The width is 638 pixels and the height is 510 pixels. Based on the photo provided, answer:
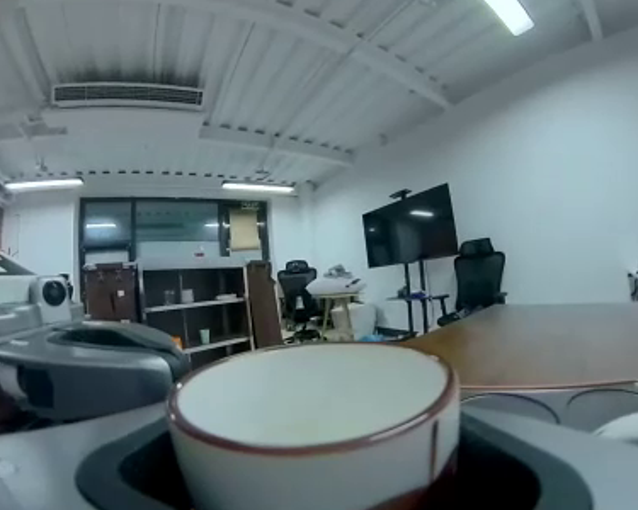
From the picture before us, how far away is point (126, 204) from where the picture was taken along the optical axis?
3961 mm

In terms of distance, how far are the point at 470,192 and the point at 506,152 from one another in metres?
0.559

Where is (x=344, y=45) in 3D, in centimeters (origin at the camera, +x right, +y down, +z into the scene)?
(20.5, -176.5, 184.5)

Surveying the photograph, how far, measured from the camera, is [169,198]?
14.021 feet

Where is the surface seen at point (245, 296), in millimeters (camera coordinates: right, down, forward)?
(-567, 317, 1921)

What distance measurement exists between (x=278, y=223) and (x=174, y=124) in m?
2.701

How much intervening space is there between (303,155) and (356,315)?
2484 millimetres

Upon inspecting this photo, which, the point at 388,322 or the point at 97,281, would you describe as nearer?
the point at 97,281

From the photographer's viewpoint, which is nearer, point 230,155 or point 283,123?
point 283,123

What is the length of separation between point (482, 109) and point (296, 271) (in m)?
2.919

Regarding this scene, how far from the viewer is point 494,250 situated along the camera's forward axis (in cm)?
216.0

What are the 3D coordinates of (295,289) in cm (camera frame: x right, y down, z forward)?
(-31.2, 45.3, 330.9)

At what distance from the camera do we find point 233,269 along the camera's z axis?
2.085m

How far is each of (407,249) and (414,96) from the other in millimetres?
1866

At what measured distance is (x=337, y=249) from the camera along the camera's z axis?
177.09 inches

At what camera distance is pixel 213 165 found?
4205 mm

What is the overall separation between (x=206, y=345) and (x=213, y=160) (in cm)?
332.4

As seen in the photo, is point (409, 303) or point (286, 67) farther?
point (409, 303)

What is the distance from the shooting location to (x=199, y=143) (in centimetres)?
313.4

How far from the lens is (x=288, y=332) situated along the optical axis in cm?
387.3

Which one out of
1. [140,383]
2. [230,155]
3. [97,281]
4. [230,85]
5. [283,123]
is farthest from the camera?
[230,155]

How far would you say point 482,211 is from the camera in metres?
2.387

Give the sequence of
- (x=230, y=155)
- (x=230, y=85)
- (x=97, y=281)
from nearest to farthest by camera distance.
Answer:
(x=97, y=281), (x=230, y=85), (x=230, y=155)
